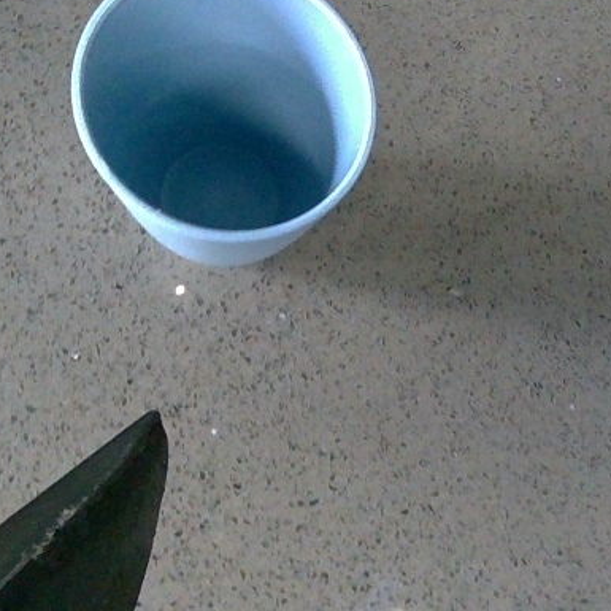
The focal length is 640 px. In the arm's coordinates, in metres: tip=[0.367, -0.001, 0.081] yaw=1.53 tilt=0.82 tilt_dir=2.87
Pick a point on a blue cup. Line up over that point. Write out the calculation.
Blue cup: at (224, 102)
Spot straight below the gripper: (283, 459)
Offset right in the image ≈ -0.036 m
Offset up in the image ≈ 0.127 m
Image right, in the arm's axes = (cos(yaw), sin(yaw)) = (cos(1.53), sin(1.53)) = (0.041, 0.999)
Image up, in the arm's axes = (-sin(yaw), cos(yaw)) = (-0.999, 0.041)
Move = offset right × image right + offset up × image up = -0.036 × (0.041, 0.999) + 0.127 × (-0.999, 0.041) = (-0.128, -0.031) m
New position = tip + move = (0.367, -0.001) + (-0.128, -0.031) = (0.239, -0.032) m
Distance to move = √((-0.128)² + (-0.031)²) = 0.132 m
Lined up to begin with (within 0.02 m)? 0.132 ≥ 0.02, so no
